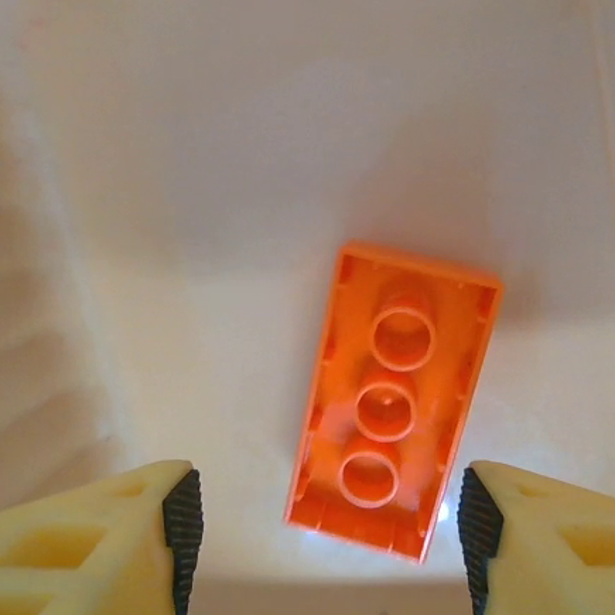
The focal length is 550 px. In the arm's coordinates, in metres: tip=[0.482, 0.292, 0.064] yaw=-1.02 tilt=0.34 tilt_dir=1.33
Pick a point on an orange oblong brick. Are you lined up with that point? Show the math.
Orange oblong brick: pixel (412, 318)
Where the gripper would land: (356, 423)
Error right in the image ≈ 0.011 m
Error up in the image ≈ 0.023 m
Image right, in the arm's axes = (cos(yaw), sin(yaw)) = (cos(-1.02), sin(-1.02)) = (0.523, -0.852)
Image up, in the arm's axes = (-sin(yaw), cos(yaw)) = (0.852, 0.523)
Move = error right × image right + error up × image up = 0.011 × (0.523, -0.852) + 0.023 × (0.852, 0.523) = (0.025, 0.003) m
Target = tip + move = (0.482, 0.292) + (0.025, 0.003) = (0.507, 0.295) m
Length of the move = √(0.025² + 0.003²) = 0.025 m
Lined up (within 0.02 m)? 0.025 ≥ 0.02, so no
